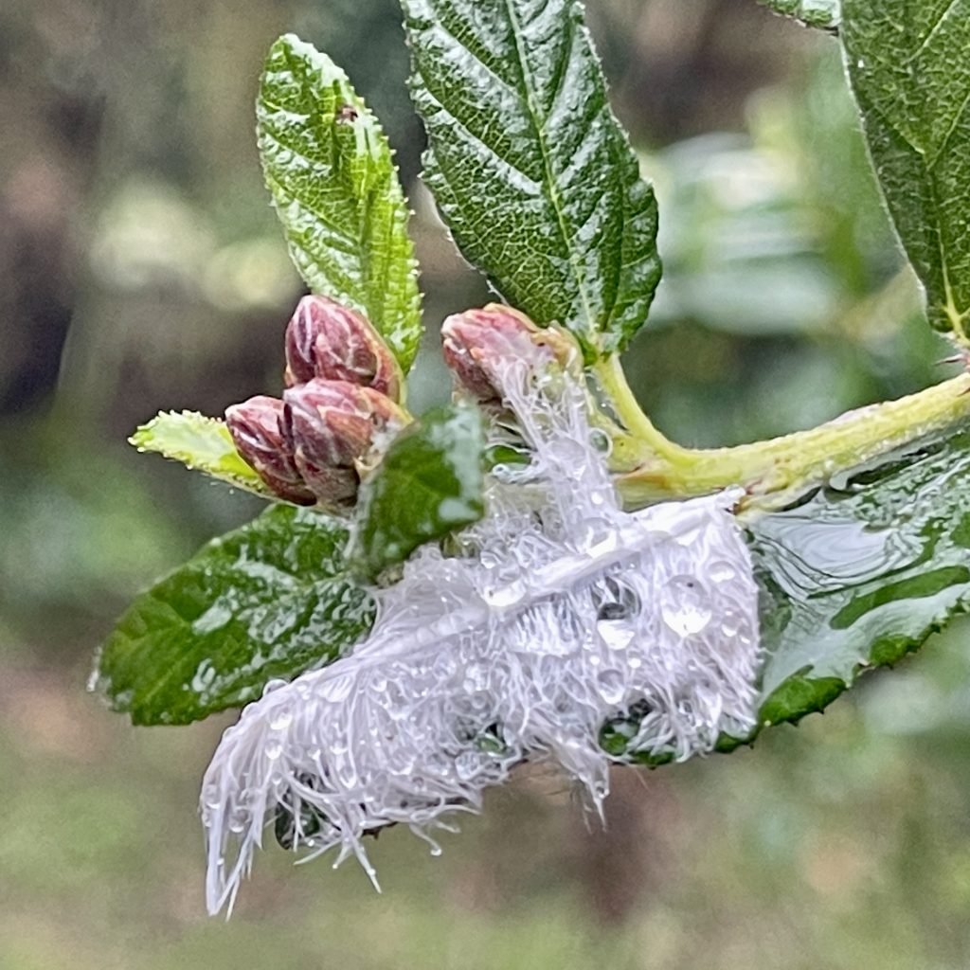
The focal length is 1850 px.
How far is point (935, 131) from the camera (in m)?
0.104
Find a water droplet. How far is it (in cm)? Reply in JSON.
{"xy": [684, 606], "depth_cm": 10.8}
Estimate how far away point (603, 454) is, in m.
0.111
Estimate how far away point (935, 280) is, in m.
0.109
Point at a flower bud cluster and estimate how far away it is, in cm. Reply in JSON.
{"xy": [321, 406], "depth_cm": 10.1}
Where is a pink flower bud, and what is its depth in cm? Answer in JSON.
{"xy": [499, 347], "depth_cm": 10.7}
